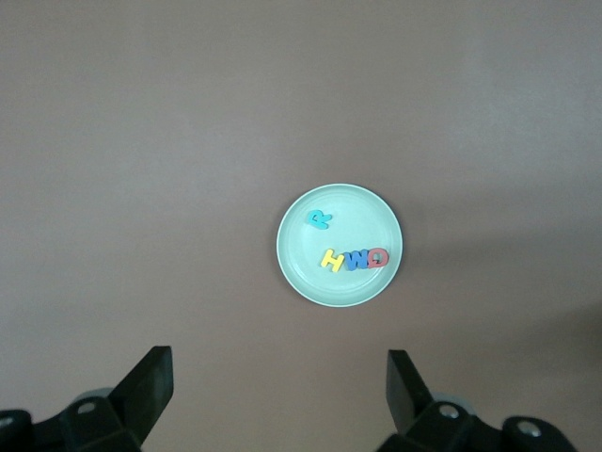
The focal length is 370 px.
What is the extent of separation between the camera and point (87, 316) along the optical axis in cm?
64.5

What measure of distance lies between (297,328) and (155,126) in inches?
16.24

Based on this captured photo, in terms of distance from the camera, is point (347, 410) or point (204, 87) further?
point (347, 410)

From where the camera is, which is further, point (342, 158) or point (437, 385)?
point (437, 385)

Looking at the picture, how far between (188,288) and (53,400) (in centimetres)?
34.4

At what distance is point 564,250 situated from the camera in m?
0.590

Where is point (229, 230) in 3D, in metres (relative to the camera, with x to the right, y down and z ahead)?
(-0.126, 0.000, 0.613)

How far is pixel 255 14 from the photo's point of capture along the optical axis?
1.859ft

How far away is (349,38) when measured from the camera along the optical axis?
0.564 meters

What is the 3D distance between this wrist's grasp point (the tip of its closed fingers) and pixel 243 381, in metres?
0.535

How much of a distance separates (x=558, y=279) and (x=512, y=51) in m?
0.372

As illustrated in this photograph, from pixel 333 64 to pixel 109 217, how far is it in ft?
1.478

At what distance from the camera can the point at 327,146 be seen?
0.587 metres

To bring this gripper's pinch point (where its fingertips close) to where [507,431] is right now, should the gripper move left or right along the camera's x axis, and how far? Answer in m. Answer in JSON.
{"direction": "right", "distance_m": 0.065}

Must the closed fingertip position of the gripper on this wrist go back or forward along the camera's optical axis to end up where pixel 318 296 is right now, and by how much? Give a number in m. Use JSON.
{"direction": "forward", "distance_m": 0.440}

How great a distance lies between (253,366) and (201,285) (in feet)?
0.558

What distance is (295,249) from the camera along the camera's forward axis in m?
0.606

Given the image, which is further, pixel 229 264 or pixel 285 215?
pixel 229 264

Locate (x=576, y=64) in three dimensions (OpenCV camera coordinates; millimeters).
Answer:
(416, -253, 553)

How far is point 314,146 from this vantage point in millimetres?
588

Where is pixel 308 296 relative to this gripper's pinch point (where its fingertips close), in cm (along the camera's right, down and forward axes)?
(1.9, 4.6, 43.6)

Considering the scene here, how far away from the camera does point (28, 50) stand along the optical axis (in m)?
0.591

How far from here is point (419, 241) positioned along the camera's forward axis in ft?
1.966

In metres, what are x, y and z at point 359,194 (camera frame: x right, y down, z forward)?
(0.089, -0.057, 0.584)

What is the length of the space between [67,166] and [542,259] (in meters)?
0.807
